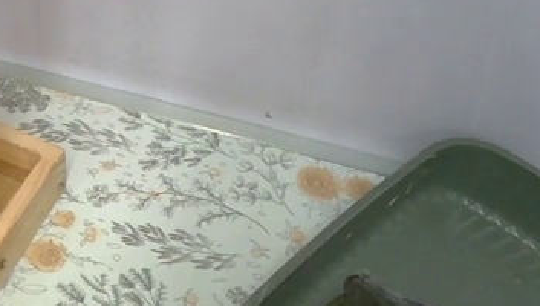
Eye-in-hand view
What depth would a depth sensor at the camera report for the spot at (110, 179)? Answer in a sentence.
I'd estimate 57.6 cm.
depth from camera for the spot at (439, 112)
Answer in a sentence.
The camera is 64.7 cm from the spot at (439, 112).
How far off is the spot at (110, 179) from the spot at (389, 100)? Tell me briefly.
Straight line: 26.6 cm.
